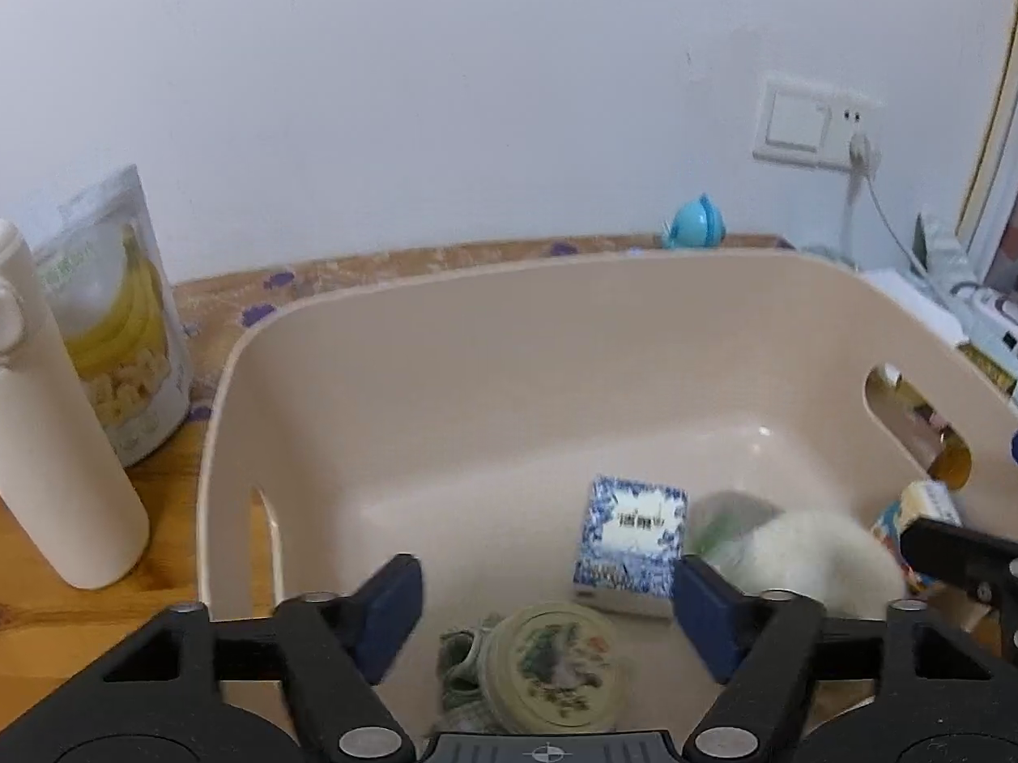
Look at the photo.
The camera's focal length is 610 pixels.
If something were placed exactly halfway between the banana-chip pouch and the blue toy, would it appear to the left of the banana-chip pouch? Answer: no
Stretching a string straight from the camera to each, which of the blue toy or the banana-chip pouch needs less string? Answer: the banana-chip pouch
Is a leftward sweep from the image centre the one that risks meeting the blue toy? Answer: no
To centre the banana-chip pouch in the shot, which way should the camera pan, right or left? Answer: left
